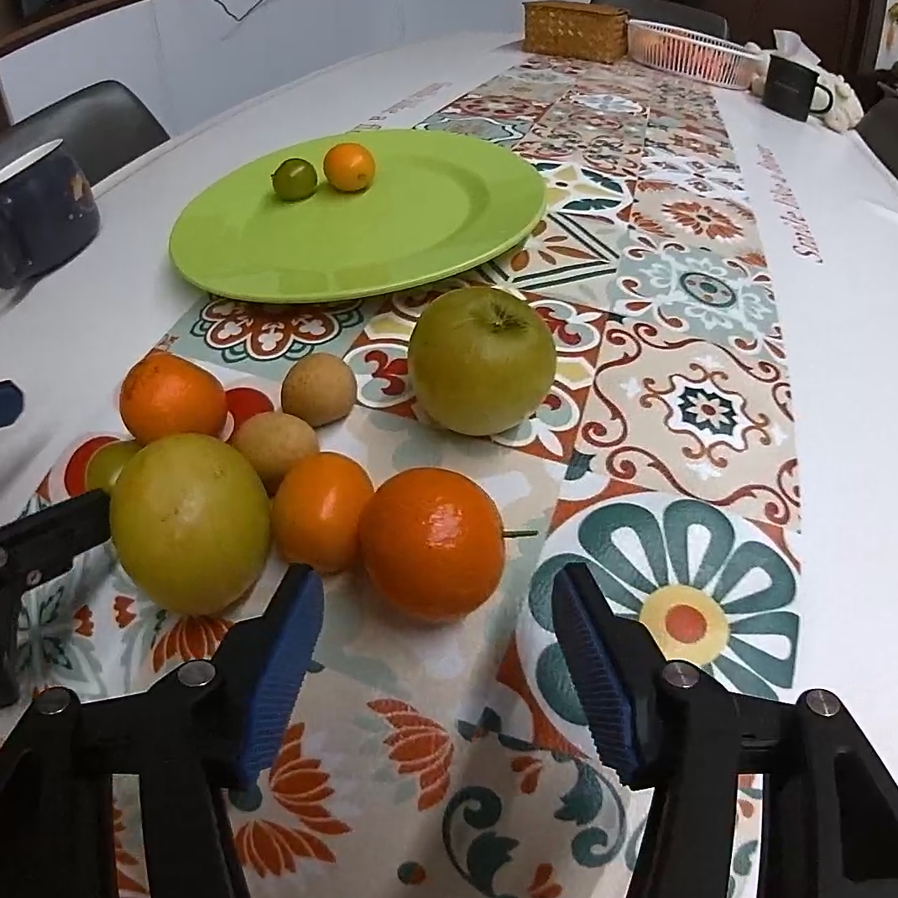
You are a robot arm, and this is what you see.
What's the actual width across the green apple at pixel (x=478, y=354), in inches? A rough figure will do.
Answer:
About 2 in.
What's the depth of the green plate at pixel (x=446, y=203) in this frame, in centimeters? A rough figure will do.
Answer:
Close to 28 cm.
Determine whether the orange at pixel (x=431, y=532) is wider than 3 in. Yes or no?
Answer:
no
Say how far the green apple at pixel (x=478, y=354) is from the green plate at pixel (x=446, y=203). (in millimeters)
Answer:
Roughly 173 mm.
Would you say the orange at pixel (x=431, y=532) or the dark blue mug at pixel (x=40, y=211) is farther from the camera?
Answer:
The dark blue mug is the farther one.
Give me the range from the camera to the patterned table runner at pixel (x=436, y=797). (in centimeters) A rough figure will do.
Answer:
Approximately 11 cm.
